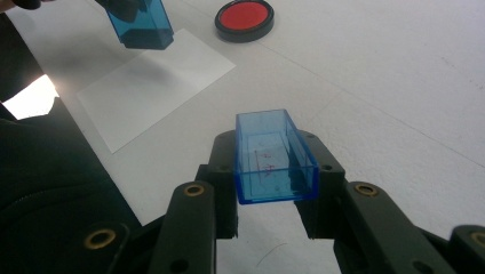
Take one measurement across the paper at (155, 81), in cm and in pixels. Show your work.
Actual size ≈ 14.6 cm
Edge pixels: (94, 124), (206, 46)
Apparent size = √((206 − 94)² + (124 − 46)²) = 136 px
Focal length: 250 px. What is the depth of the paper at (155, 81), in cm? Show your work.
Distance from the camera = focal length × actual size / apparent size = 250 × 14.6 / 136 = 26.8 cm
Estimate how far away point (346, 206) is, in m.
0.070
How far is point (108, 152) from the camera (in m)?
0.226
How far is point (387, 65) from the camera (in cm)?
22.9
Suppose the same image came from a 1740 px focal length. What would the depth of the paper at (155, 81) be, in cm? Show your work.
Distance from the camera = focal length × actual size / apparent size = 1740 × 14.6 / 136 = 186.8 cm
